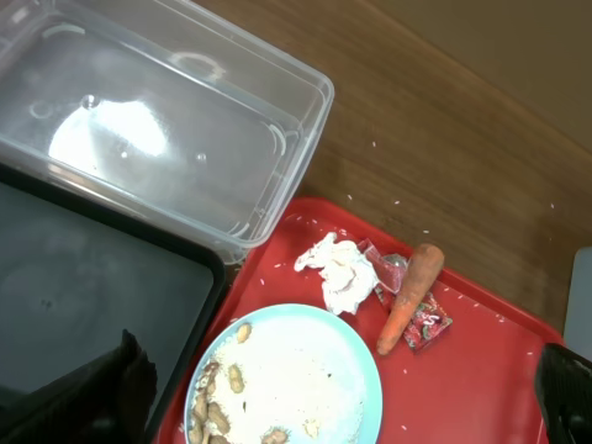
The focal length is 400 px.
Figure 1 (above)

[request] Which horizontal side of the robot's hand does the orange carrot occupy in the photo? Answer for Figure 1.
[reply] right
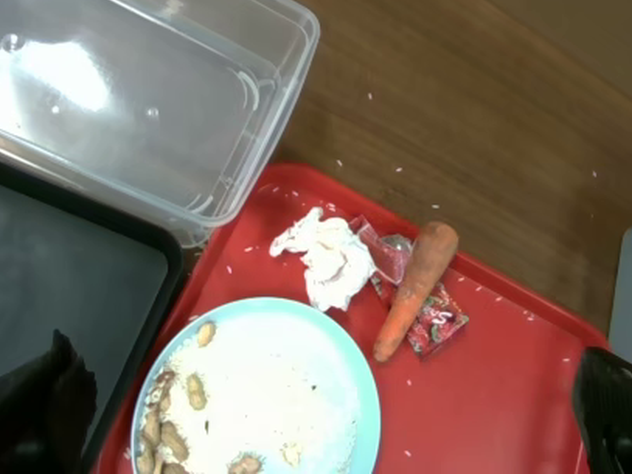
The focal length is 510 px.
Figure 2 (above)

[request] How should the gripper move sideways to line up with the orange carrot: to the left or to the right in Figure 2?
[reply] right
